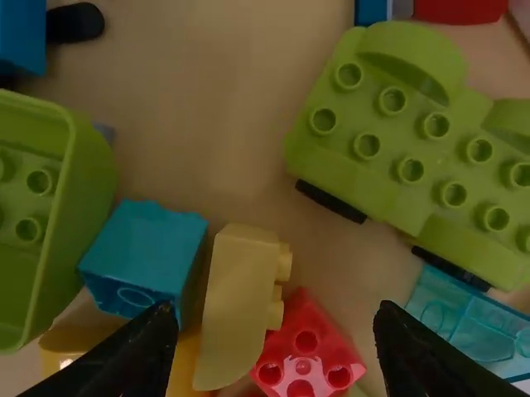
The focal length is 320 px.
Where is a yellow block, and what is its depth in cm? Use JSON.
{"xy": [236, 305], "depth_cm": 9.8}
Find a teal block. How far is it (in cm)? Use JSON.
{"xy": [144, 252], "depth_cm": 10.8}
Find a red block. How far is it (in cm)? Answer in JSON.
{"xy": [307, 351], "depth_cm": 10.7}
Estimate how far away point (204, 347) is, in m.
0.10
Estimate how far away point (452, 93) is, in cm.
10.0
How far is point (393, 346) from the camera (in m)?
0.08
